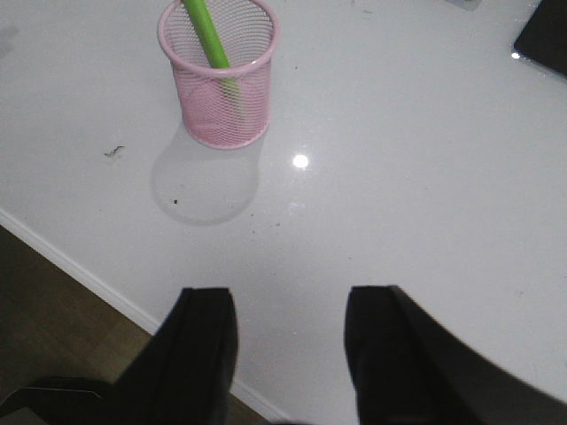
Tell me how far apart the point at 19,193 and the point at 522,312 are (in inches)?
16.31

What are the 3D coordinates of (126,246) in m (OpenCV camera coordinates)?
(-0.122, 0.035, 0.347)

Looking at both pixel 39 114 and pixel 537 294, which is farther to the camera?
pixel 39 114

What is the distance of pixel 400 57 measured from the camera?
0.46 metres

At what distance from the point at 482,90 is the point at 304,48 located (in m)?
0.19

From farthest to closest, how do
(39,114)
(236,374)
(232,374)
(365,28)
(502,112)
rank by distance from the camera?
1. (365,28)
2. (502,112)
3. (39,114)
4. (236,374)
5. (232,374)

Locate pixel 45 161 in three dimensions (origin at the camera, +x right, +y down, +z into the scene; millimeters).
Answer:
(-201, -35, 377)

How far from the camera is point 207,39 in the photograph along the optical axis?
33.3 cm

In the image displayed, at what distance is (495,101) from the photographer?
43.9 cm

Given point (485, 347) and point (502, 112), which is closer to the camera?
point (485, 347)

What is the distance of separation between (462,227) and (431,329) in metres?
0.31

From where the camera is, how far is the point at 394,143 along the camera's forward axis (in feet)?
1.34

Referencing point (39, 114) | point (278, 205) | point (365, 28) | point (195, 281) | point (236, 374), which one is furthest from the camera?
point (365, 28)

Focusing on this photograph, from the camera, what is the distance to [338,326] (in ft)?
1.08

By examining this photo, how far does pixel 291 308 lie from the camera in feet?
1.09

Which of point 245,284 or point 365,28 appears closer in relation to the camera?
point 245,284

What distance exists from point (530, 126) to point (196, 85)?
322mm

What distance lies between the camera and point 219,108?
34.5 cm

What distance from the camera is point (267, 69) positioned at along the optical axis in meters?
0.33

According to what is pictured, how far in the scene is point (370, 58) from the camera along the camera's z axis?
455mm

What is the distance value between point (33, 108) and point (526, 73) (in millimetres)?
487

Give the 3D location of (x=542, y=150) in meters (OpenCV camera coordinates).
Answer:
(0.247, -0.048, 0.415)

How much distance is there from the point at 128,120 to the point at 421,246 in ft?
0.92
